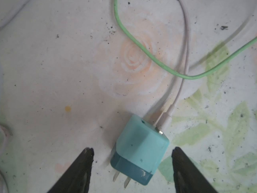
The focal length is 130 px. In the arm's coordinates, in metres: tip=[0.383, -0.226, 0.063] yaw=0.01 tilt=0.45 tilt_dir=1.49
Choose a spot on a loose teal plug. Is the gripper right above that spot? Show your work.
Loose teal plug: at (141, 150)
Spot straight below the gripper: (130, 141)
Gap right in the picture ≈ 0.010 m
Gap up in the picture ≈ -0.008 m
Picture right, in the arm's axes = (cos(yaw), sin(yaw)) = (cos(0.01), sin(0.01)) = (1.000, 0.010)
Picture up, in the arm's axes = (-sin(yaw), cos(yaw)) = (-0.010, 1.000)
Move = gap right × picture right + gap up × picture up = 0.010 × (1.000, 0.010) + (-0.008) × (-0.010, 1.000) = (0.010, -0.008) m
Goal = tip + move = (0.383, -0.226) + (0.010, -0.008) = (0.393, -0.234) m
Distance to move = √(0.010² + (-0.008)²) = 0.013 m
Lined up (within 0.02 m)? 0.013 < 0.02, so yes
